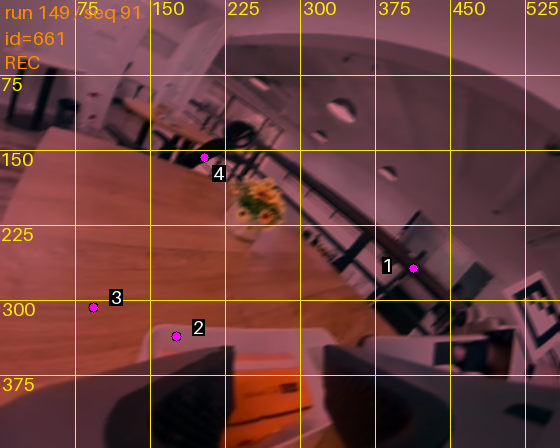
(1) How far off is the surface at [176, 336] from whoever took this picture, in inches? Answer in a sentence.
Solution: The surface at [176, 336] is at a depth of 6.5 inches.
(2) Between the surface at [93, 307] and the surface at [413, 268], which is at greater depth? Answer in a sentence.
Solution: Looking at the surface at [93, 307] and the surface at [413, 268], the one further back is the surface at [413, 268].
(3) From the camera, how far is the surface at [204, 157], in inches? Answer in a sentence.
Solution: In camera coordinates, the surface at [204, 157] has a depth of 44.8 inches.
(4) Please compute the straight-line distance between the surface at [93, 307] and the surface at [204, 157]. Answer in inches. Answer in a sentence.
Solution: In the real scene, the surface at [93, 307] and the surface at [204, 157] are separated by 41.3 inches, point to point.
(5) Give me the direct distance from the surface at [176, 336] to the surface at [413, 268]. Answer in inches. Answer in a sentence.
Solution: Measured point to point, the surface at [176, 336] and the surface at [413, 268] are 43.6 inches apart.
